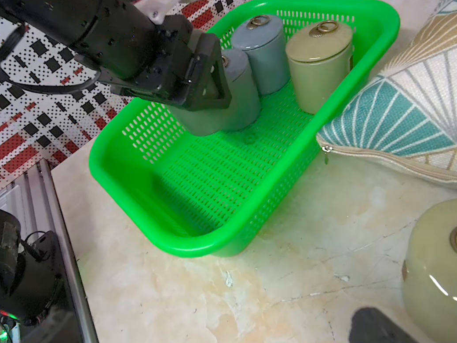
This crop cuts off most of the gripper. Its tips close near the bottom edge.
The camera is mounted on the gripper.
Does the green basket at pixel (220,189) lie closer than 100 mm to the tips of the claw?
nope
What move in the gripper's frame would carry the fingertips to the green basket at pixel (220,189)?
right 12 mm; down 118 mm; forward 283 mm
